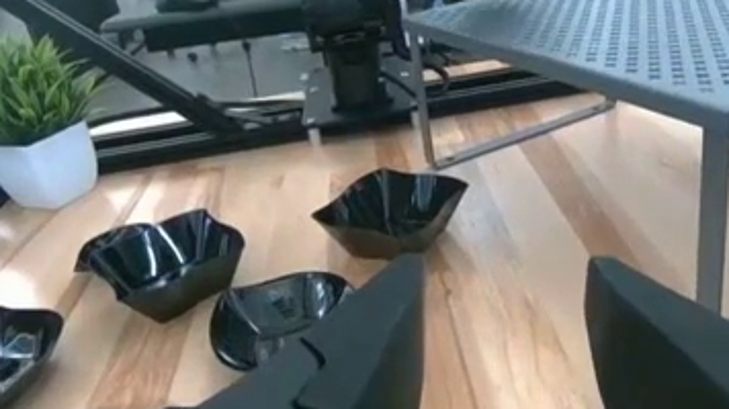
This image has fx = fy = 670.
Pixel [93, 352] is how far from the camera? Tell me briefly. -> Looks like 43.4 centimeters.
Tell me the distance from the viewpoint to pixel [334, 160]. Tell me briefly. -> Its depth is about 64.3 centimeters.
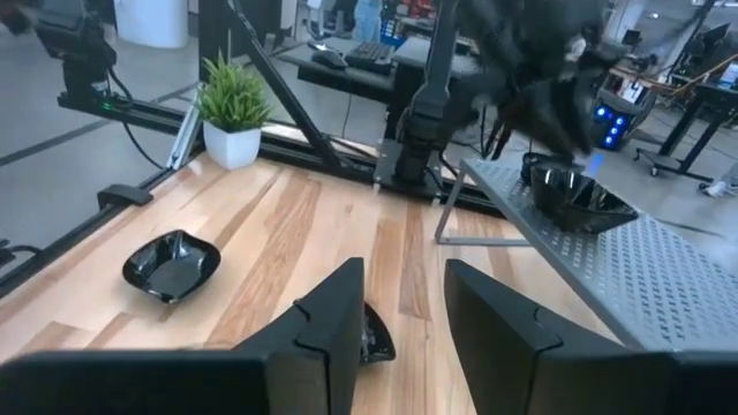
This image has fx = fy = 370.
Pixel [215, 59] is how far from the camera? Tell me briefly. -> Looks like 57.2 centimeters.
Tell me the distance from the viewpoint to pixel [253, 103]. Tell me briefly. -> Its depth is about 56.6 centimeters.
